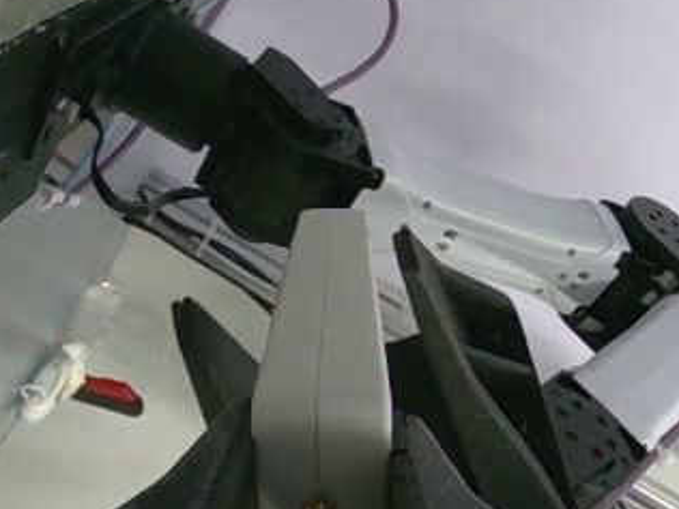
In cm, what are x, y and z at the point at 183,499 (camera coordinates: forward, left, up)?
(10.0, 1.7, -2.7)

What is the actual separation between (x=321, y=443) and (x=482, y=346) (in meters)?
0.160

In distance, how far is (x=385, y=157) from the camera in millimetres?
524

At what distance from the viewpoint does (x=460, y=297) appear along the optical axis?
26.2cm

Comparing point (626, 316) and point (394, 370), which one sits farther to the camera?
point (626, 316)

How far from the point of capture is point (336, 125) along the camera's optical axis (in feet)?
1.638

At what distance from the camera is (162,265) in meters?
0.959

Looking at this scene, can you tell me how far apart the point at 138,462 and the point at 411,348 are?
3.533 feet

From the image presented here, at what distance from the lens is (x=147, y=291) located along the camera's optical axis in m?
0.976

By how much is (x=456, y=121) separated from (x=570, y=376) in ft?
1.329

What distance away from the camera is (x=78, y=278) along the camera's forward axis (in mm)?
825

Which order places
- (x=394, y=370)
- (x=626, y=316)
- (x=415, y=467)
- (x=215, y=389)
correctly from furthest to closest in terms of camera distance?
(x=626, y=316) > (x=394, y=370) > (x=215, y=389) > (x=415, y=467)

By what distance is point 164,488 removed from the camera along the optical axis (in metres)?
0.104

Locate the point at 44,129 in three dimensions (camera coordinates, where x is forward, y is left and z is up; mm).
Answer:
(458, 143, 60)

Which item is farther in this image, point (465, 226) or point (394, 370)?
point (465, 226)

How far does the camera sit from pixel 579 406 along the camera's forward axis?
0.416 meters

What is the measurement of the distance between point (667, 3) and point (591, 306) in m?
0.275

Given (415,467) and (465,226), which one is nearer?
(415,467)

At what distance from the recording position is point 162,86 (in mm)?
506

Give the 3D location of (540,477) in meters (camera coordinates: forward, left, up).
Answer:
(0.244, -0.054, -0.060)

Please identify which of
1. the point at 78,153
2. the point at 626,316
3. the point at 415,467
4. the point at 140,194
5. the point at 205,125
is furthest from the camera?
the point at 140,194

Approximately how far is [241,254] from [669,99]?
40.3 centimetres

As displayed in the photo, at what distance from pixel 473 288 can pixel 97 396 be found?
842 millimetres
